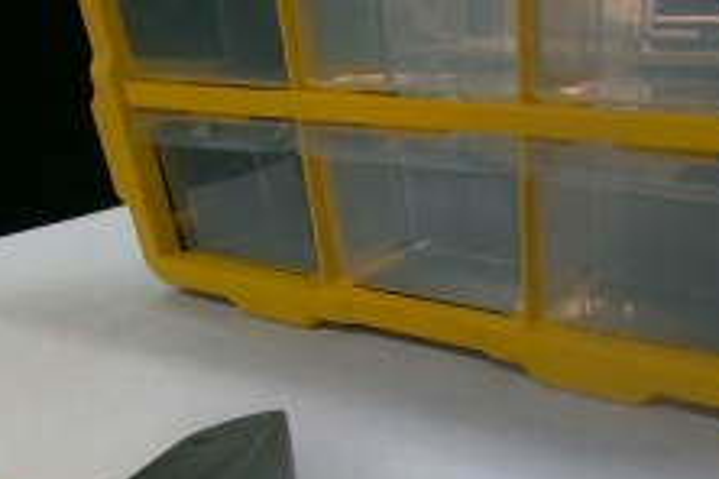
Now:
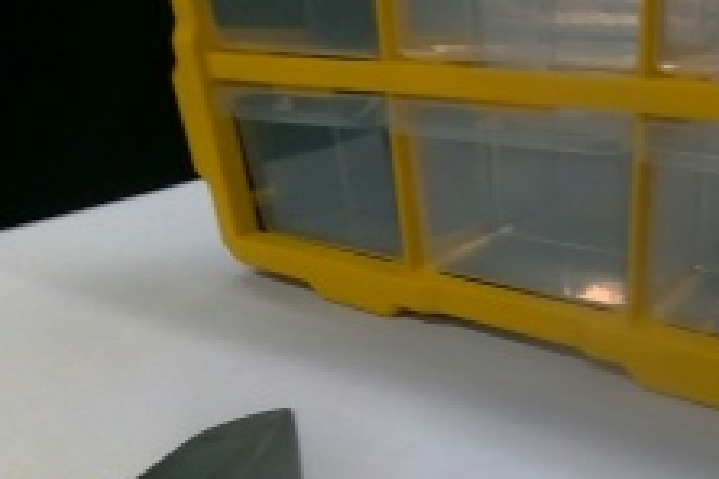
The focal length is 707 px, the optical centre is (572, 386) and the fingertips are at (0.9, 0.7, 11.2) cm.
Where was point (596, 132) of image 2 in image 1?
[485, 153]
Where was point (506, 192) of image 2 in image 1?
[419, 210]
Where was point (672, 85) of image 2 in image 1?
[546, 110]
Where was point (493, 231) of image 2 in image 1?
[408, 247]
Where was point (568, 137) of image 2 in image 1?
[461, 158]
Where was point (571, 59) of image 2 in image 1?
[463, 88]
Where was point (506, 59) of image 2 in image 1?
[403, 88]
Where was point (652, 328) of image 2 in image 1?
[545, 329]
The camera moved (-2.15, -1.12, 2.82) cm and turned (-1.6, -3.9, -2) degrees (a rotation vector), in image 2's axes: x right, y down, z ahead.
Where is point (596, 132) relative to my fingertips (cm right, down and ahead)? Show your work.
Match in image 1: (485, 153)
Lens distortion: small
With the camera's turn undone = (485, 153) rotated by (1.6, 3.9, 2) degrees = (541, 130)
Parallax in x = 541 - 596 = -55 px
Pixels from centre = 541 - 572 = -31 px
Depth = (focal length × move right - pixels from centre × move ahead) / parallax = (707 × (-2.15) - (-31) × 2.82) / (-55) = (-1520.05 - (-87.42)) / (-55) = -1432.63 / (-55) = 26.0 cm
Right of the camera = (x - centre x) × depth / focal length = (596 - 572) × 26.0 / 707 = 0.9 cm
Down from the camera = (y - centre y) × depth / focal length = (132 - 386) × 26.0 / 707 = -9.3 cm
From the fingertips = (right, down, depth) - fingertips = (0.9, -9.3, 26.0) - (0.9, 0.7, 11.2) = (0.0, -10.0, 14.8) cm
Is that point where the fingertips would close? no
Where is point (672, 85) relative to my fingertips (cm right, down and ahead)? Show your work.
Match in image 1: (546, 110)
Lens distortion: small
With the camera's turn undone = (546, 110) rotated by (1.6, 3.9, 2) degrees = (604, 87)
Parallax in x = 604 - 672 = -68 px
Pixels from centre = 604 - 572 = 32 px
Depth = (focal length × move right - pixels from centre × move ahead) / parallax = (707 × (-2.15) - 32 × 2.82) / (-68) = (-1520.05 - 90.24) / (-68) = -1610.29 / (-68) = 23.7 cm
Right of the camera = (x - centre x) × depth / focal length = (672 - 572) × 23.7 / 707 = 3.4 cm
Down from the camera = (y - centre y) × depth / focal length = (85 - 386) × 23.7 / 707 = -10.1 cm
From the fingertips = (right, down, depth) - fingertips = (3.4, -10.1, 23.7) - (0.9, 0.7, 11.2) = (2.5, -10.8, 12.5) cm
Is that point where the fingertips would close? no
